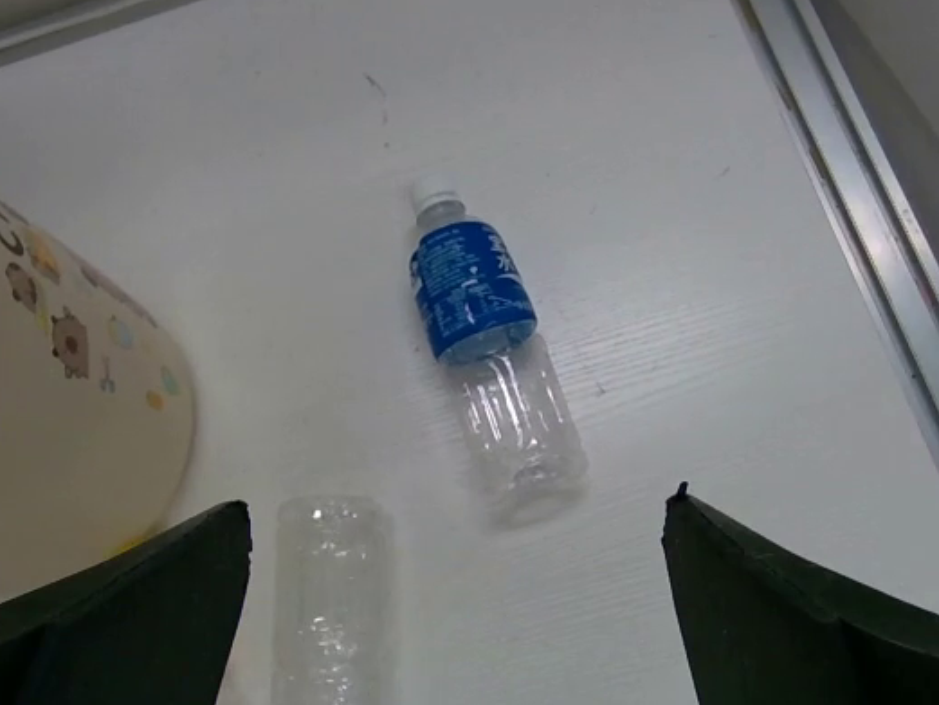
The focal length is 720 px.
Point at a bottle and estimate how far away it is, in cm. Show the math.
Position in the image: (336, 541)
Opposite edges: (275, 670), (385, 674)
Apparent size = √((385 − 275)² + (674 − 670)²) = 110 px
Physical size ≈ 6.9 cm
Distance = focal length × physical size ÷ apparent size = 720 × 6.9 ÷ 110 = 45.2 cm
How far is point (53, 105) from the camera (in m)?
0.537
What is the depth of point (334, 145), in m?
0.508
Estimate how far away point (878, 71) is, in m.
0.492
